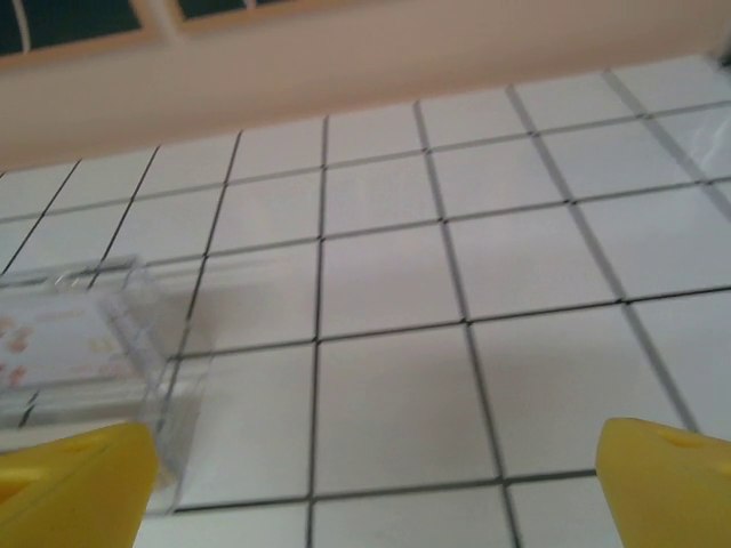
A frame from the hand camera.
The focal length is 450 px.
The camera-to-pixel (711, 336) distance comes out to 26.1cm.
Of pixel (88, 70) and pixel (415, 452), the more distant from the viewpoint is pixel (88, 70).
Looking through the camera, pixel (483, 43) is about 47.0cm away.
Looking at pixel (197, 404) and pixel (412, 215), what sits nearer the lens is pixel (197, 404).
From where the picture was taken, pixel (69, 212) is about 45.8cm away.
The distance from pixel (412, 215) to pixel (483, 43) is 23.4cm.
